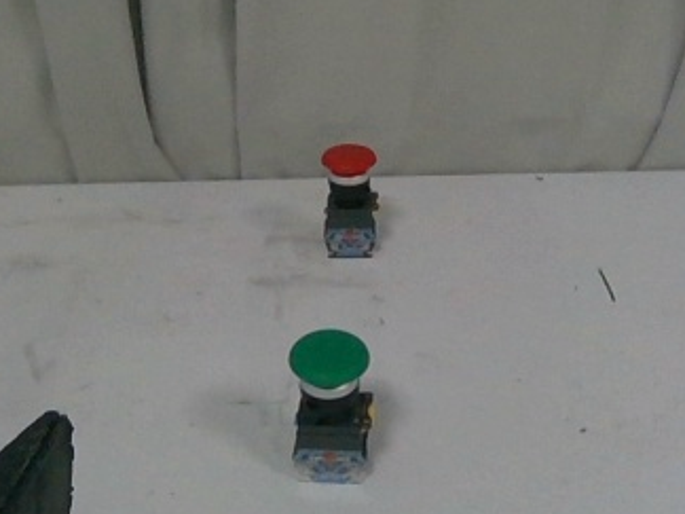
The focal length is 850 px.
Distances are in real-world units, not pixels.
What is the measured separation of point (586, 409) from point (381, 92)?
29.4 cm

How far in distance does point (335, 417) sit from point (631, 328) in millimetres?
225

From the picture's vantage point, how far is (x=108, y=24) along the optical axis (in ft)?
1.96

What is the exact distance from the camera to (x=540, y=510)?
1.358 feet

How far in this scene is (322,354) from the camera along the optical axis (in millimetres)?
399

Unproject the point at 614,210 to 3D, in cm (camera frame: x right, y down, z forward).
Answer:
(20.9, -3.6, 65.6)

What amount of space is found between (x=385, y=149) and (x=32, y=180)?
0.978 feet

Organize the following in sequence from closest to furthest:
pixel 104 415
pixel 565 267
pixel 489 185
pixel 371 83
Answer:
pixel 104 415 < pixel 565 267 < pixel 371 83 < pixel 489 185

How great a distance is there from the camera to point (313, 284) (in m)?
0.58

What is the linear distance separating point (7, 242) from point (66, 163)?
0.297 ft

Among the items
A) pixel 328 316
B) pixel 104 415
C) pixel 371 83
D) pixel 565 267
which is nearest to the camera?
pixel 104 415

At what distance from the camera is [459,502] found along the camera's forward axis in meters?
0.42

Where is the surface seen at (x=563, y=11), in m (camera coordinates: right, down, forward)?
(0.159, -0.178, 0.606)

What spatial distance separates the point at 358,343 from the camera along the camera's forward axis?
40.3 centimetres

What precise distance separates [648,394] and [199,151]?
0.39m

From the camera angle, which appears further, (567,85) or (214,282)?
(567,85)

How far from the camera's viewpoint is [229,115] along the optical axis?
66.1cm

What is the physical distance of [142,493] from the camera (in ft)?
1.40

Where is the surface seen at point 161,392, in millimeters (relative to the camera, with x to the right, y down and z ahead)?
(-105, 78, 489)

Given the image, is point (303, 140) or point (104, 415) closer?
point (104, 415)

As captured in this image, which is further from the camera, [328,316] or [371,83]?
[371,83]

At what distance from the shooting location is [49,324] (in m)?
0.55

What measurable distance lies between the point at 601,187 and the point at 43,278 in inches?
17.21
